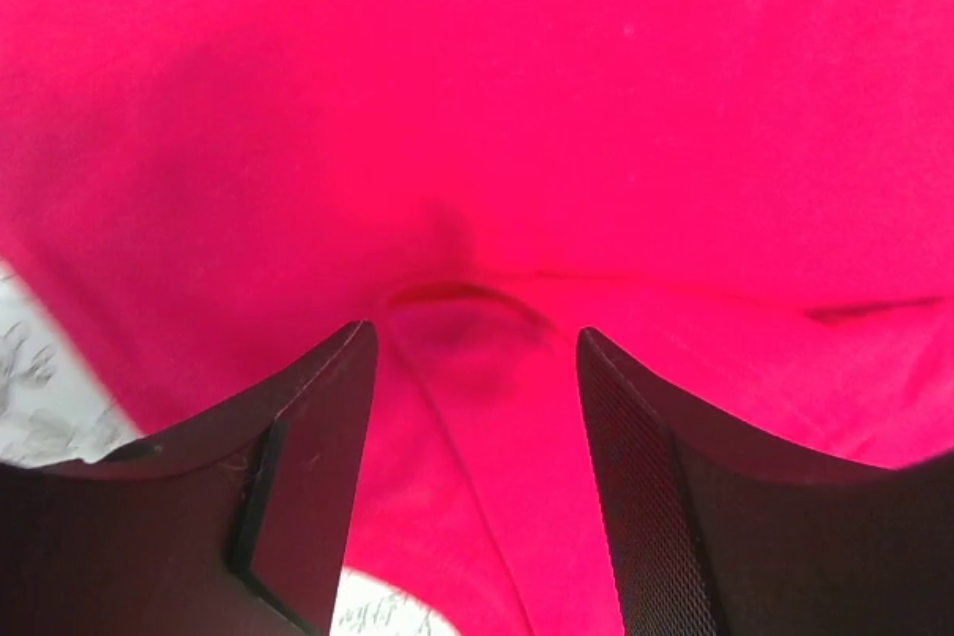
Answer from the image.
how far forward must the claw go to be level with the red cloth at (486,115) about 52 mm
